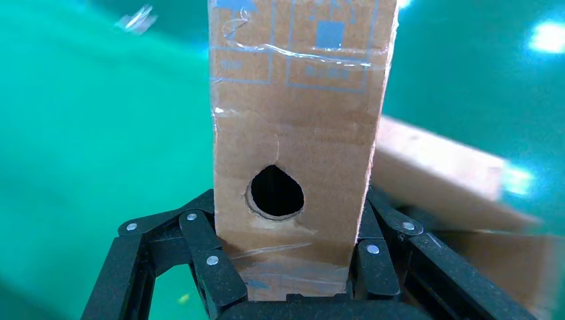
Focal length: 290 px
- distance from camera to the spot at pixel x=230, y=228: 9.3 cm
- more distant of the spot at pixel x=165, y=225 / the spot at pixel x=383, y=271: The spot at pixel x=165, y=225
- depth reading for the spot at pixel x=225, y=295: 6.8 cm
